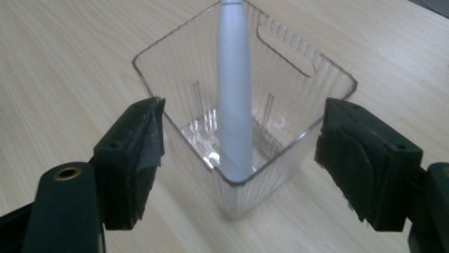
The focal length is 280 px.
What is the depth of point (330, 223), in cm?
21.9
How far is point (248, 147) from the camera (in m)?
0.201
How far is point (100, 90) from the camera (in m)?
0.303
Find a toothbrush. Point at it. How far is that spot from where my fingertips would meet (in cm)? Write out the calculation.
Where the fingertips would meet: pixel (238, 118), depth: about 11.2 cm
Toothbrush: pixel (232, 38), depth: about 19.0 cm
Forward = object depth - fingertip depth = 19.0 - 11.2 = 7.8 cm
Right of the fingertips: about 0.3 cm
Down from the fingertips: about -4.9 cm
Distance = sqrt(forward^2 + right^2 + down^2) = sqrt(7.8^2 + 0.3^2 + (-4.9)^2) = 9.2 cm
